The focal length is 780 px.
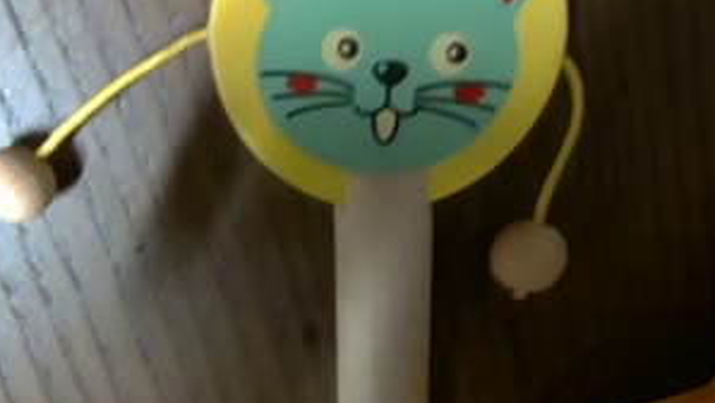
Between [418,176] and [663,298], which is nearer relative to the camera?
[418,176]

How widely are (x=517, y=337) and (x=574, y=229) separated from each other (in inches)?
0.86

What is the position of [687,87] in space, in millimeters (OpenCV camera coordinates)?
(50, -17, 131)

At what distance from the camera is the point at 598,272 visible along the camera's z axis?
5.51 inches

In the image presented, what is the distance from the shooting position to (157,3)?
118 mm

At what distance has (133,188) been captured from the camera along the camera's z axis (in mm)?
127

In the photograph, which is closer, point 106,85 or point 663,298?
point 106,85

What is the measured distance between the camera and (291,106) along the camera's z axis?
11.7 cm

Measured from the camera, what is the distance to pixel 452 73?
4.67 inches

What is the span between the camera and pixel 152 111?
0.123 meters

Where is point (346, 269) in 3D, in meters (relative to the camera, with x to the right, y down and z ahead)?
(-0.002, 0.011, 0.127)

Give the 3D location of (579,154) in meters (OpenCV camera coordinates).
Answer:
(0.035, -0.007, 0.133)

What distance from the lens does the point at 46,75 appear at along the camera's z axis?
12.0 cm

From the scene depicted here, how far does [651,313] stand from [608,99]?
0.131 ft

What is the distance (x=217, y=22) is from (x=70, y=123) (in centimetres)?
2.9

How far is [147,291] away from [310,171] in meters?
0.038

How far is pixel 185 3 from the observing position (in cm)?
11.9

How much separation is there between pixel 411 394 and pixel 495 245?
0.028 meters

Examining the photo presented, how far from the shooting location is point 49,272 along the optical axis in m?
0.130

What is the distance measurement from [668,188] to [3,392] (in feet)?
0.402
